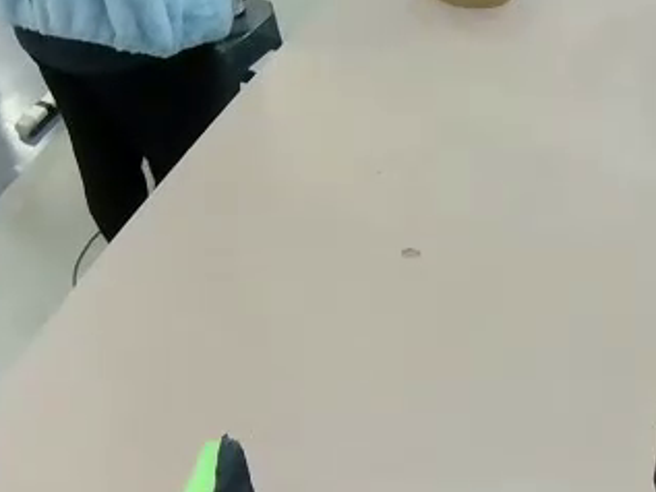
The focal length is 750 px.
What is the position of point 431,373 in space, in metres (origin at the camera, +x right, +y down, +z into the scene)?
(0.076, 0.095, 0.548)

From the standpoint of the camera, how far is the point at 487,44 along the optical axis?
802 mm

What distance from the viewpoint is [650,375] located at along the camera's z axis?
1.749 ft

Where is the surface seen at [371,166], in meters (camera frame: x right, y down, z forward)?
(0.039, -0.073, 0.684)

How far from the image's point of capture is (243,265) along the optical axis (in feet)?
2.032

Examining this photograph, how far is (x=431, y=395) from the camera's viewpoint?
1.757 feet

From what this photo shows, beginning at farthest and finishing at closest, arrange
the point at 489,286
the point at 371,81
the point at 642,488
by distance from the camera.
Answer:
the point at 371,81 > the point at 489,286 > the point at 642,488

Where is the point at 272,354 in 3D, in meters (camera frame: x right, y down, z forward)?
(-0.043, 0.082, 0.564)

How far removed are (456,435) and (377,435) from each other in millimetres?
56

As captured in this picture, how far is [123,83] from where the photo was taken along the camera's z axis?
103.3cm

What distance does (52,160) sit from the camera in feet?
6.660

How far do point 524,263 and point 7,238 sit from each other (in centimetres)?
159.4

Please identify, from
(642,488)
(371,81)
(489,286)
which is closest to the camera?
(642,488)

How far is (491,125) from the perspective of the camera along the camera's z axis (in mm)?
718

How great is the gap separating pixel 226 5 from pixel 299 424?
0.610 meters

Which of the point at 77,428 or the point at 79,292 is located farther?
the point at 79,292

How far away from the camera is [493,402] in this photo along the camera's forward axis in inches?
20.85

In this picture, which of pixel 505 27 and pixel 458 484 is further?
pixel 505 27

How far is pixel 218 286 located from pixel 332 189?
0.140 m

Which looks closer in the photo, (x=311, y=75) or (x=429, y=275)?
(x=429, y=275)

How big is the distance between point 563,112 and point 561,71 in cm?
7.2

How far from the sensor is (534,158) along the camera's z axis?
2.249 feet

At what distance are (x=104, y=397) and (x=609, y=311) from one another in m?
0.402
